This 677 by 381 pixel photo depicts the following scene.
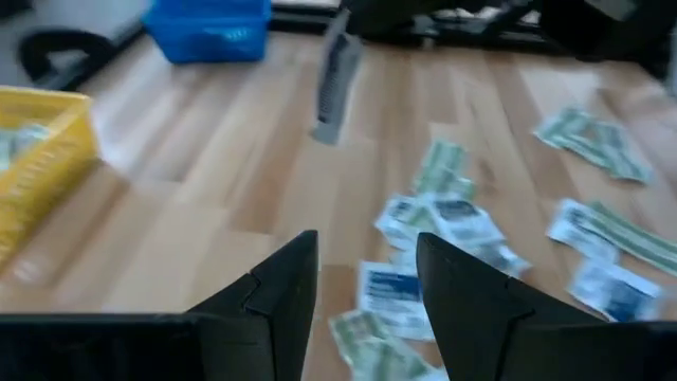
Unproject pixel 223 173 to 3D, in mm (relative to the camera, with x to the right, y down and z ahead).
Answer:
(-108, -18, 316)

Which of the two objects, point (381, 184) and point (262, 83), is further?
point (262, 83)

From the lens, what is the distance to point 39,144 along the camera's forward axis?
251mm

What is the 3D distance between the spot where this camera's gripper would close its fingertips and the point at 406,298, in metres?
0.138

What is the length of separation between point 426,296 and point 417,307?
14.2 centimetres

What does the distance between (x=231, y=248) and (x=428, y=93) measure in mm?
300

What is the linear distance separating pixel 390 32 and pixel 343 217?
34.7 centimetres

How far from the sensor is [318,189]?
30.5 cm

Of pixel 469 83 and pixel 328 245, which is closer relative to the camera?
pixel 328 245

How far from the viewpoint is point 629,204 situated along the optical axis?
303 mm

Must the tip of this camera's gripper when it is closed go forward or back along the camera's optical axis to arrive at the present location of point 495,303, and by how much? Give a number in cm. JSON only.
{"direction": "back", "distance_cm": 4.5}

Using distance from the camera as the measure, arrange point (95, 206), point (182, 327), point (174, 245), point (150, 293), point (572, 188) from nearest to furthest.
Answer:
point (182, 327), point (150, 293), point (174, 245), point (95, 206), point (572, 188)

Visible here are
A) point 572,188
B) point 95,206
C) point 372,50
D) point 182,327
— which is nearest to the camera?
point 182,327

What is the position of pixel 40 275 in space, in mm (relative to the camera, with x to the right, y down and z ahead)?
(-211, 58, 238)

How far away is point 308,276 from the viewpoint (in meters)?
0.084

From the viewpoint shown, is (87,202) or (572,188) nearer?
(87,202)

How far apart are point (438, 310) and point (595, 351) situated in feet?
0.160

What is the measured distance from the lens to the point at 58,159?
27.3 centimetres

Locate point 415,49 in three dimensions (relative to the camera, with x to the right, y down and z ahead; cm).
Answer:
(11.1, -21.4, 50.9)

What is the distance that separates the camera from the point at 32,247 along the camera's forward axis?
0.254m

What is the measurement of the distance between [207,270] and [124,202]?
0.353 feet

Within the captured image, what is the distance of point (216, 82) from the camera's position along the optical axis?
42.8 cm

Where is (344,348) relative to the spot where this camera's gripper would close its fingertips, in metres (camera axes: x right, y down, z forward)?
(-0.008, 0.072, 0.091)

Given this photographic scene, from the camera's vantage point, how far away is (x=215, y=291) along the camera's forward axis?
0.235 m

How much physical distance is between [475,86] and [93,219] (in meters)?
0.438

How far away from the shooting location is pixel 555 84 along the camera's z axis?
450mm

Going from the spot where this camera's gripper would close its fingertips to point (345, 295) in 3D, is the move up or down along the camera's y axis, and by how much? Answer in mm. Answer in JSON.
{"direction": "down", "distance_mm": 52}
